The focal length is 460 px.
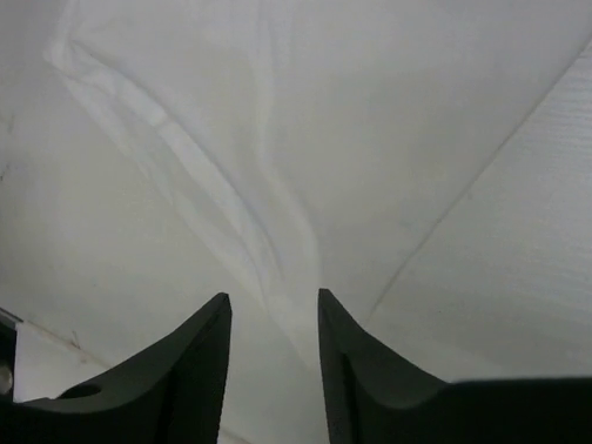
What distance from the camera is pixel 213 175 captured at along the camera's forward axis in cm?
27.1

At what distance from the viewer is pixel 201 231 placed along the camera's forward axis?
10.84 inches

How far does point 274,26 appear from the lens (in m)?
0.25

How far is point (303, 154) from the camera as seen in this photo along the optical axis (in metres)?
0.24

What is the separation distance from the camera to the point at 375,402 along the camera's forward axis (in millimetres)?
62

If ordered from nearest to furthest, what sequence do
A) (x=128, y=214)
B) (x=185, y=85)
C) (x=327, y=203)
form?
(x=327, y=203) → (x=185, y=85) → (x=128, y=214)

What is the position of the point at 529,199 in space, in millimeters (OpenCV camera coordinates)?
(92, -9, 183)

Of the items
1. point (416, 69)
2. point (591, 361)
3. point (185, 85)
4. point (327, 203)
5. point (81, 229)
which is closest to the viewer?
point (591, 361)

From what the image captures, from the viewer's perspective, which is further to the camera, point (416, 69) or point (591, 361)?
point (416, 69)

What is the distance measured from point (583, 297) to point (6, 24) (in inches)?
18.86

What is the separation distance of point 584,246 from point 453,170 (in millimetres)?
57

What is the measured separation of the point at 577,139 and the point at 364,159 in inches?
3.41

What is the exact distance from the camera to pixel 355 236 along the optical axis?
22.2 cm

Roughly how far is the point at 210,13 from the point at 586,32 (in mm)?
195

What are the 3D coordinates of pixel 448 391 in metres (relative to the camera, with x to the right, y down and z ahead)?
(0.013, 0.014, 0.039)

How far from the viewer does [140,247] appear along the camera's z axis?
0.998 ft

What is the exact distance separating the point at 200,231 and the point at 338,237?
0.302 ft

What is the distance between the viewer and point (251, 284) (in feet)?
0.83

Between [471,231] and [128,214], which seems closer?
[471,231]

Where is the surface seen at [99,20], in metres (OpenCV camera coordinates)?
(-0.142, -0.145, 0.334)

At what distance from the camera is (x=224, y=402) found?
10.31 inches

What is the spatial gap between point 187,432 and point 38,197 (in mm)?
346

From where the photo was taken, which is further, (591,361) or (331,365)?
(591,361)
